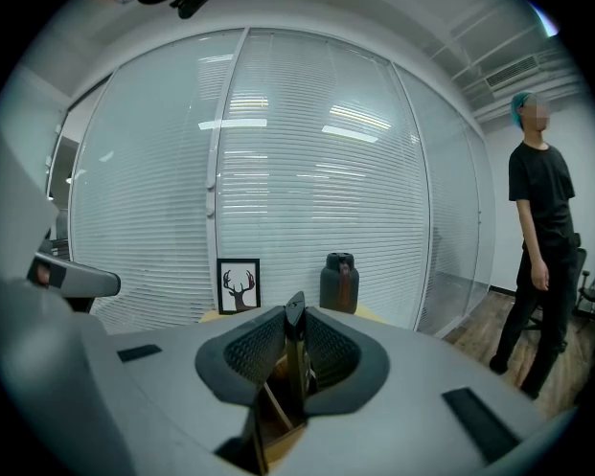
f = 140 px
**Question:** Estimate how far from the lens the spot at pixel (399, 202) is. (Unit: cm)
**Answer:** It's 62.7 cm away.

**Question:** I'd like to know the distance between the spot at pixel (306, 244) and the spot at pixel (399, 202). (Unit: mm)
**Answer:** Best guess: 523 mm.

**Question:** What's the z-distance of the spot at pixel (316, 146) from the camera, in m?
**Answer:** The camera is 0.541 m from the spot at pixel (316, 146).

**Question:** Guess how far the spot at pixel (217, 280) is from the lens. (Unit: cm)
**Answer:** Roughly 46.3 cm.

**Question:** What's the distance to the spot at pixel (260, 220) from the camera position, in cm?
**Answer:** Maybe 52.7 cm.

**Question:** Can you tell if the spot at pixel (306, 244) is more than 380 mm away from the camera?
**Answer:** Yes.

